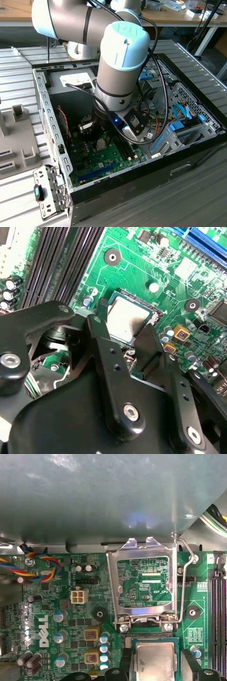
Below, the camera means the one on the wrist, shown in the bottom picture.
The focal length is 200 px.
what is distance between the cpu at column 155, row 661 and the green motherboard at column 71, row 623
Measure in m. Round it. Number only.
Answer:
0.07
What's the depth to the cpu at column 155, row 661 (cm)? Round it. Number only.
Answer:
16
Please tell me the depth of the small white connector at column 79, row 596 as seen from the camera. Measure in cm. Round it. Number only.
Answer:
15
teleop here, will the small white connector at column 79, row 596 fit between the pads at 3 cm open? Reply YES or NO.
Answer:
YES.
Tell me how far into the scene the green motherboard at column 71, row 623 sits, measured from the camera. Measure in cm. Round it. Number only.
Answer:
16
